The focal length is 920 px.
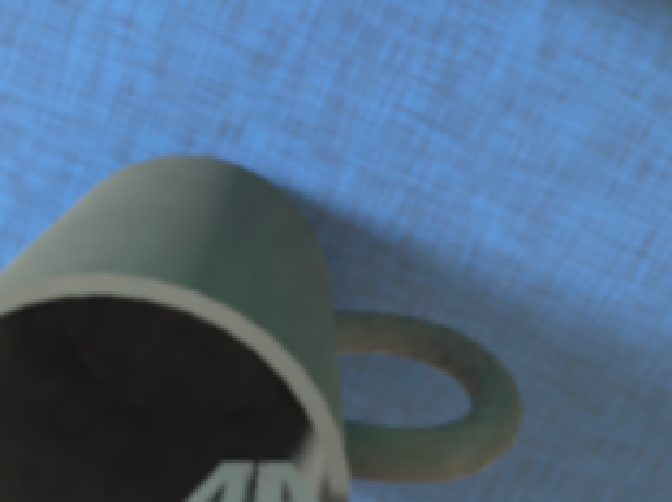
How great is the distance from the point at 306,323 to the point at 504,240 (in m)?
0.097

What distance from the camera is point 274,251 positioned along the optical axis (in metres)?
0.175

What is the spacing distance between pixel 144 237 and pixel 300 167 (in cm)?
8.7

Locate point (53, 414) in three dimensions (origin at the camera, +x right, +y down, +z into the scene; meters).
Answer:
(-0.065, 0.038, 0.208)

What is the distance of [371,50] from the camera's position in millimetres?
225

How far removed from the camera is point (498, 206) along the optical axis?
0.236 metres

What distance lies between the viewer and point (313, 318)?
16.4 centimetres

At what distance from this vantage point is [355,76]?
22.6cm

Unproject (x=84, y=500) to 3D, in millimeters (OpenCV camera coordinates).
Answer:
(-53, 53, 191)

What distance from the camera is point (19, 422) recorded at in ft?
0.628

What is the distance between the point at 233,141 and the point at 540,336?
0.096 meters

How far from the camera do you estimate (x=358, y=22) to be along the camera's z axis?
22.3cm

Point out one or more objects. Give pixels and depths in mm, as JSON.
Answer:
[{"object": "mug", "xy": [141, 399], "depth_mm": 242}]

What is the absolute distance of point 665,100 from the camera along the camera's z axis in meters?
0.230
